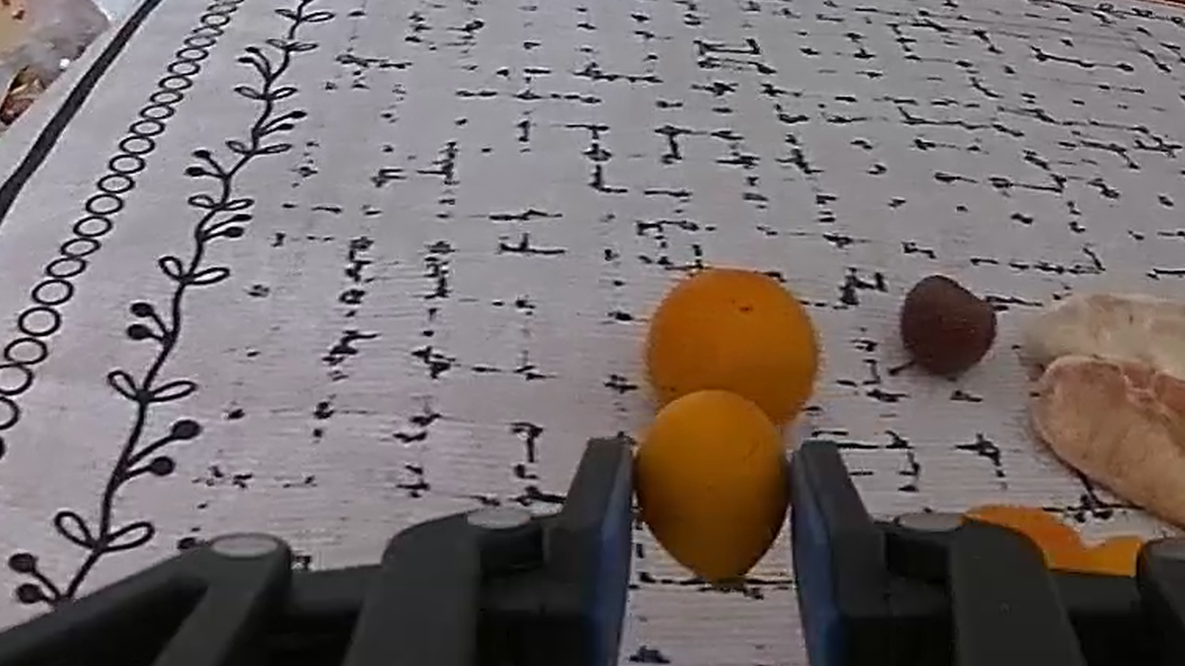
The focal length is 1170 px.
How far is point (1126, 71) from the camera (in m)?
0.500
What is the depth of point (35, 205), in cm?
28.0
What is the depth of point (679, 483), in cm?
13.8
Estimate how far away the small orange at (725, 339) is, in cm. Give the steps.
Real span ≈ 3.8 cm
Edge pixels: (649, 324), (817, 359)
Span in the image = sqrt((817 - 649)^2 + (359 - 324)^2) = 172 px
Distance = focal length * real span / span in the image = 1170 * 3.8 / 172 = 25.8 cm
